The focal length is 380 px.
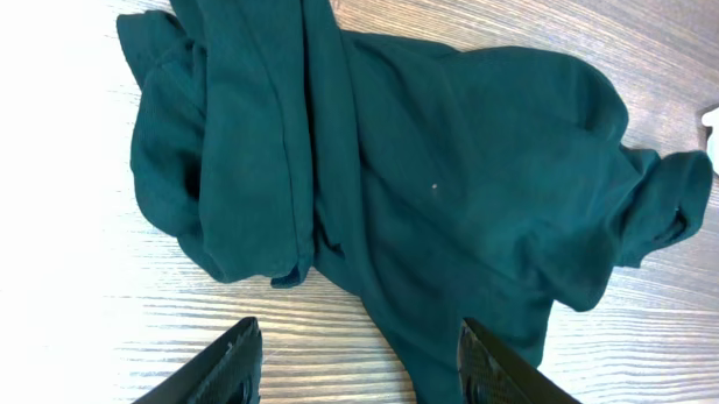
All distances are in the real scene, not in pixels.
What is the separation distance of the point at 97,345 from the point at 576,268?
35.2cm

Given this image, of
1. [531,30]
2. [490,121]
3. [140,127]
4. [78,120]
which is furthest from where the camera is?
[531,30]

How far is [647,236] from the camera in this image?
1.114 ft

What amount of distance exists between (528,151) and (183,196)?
0.237 m

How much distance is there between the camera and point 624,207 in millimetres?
338

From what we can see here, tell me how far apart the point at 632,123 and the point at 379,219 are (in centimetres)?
29.0

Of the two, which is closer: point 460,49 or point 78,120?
point 78,120

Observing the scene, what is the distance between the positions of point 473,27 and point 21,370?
0.373m

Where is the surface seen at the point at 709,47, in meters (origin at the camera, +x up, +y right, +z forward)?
(0.166, 0.375, 0.398)

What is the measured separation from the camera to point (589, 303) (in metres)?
0.321

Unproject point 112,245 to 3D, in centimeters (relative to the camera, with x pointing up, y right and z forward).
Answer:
(-2.5, -14.6, 22.2)

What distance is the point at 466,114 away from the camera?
0.271m

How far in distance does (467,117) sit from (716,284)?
40.8cm

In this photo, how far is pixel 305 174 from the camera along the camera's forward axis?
8.14 inches

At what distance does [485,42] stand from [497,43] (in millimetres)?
11

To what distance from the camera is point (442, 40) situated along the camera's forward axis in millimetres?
288

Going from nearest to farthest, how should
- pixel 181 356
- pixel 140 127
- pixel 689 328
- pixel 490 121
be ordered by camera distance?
pixel 140 127 → pixel 181 356 → pixel 490 121 → pixel 689 328

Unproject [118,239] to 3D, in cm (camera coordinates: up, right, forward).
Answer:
(-2.2, -14.3, 22.3)

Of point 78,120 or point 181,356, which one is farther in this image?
point 181,356

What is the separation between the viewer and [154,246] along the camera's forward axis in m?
0.230

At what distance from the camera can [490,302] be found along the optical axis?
30.6 centimetres

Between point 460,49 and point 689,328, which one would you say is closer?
point 460,49

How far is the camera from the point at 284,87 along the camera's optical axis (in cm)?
19.2
